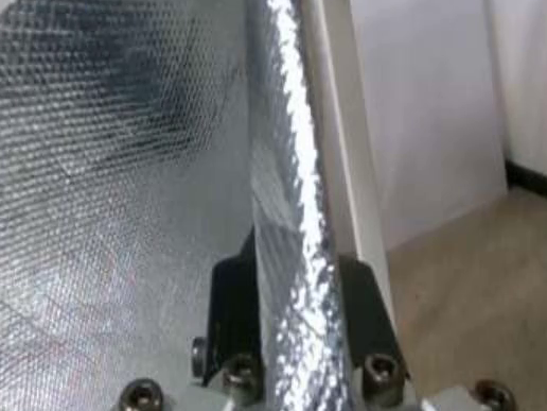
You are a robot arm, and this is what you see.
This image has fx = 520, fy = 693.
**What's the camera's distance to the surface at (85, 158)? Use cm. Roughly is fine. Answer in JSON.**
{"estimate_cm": 16}

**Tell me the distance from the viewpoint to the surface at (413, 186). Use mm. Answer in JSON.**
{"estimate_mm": 1475}

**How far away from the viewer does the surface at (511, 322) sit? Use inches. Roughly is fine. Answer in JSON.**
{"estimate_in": 42}

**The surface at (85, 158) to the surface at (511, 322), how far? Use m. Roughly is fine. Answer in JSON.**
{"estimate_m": 1.06}

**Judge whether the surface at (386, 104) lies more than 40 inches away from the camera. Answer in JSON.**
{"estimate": true}

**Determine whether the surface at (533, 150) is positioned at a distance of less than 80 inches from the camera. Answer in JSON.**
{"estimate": true}

